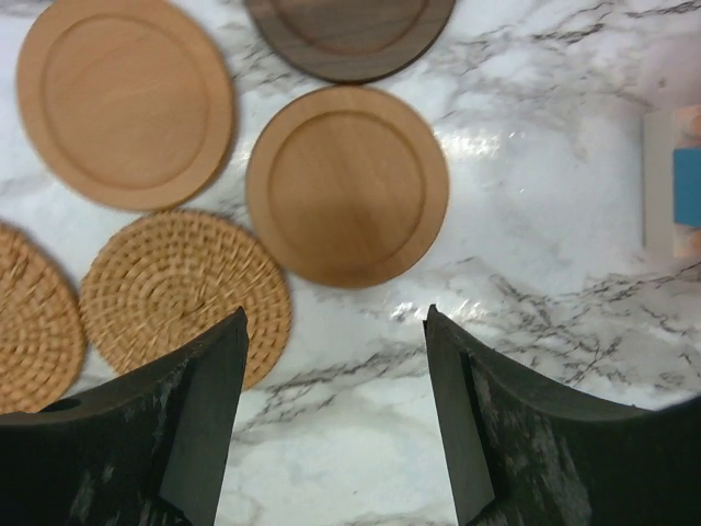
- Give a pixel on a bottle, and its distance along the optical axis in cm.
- not in this picture
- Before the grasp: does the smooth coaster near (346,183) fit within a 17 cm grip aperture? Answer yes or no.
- yes
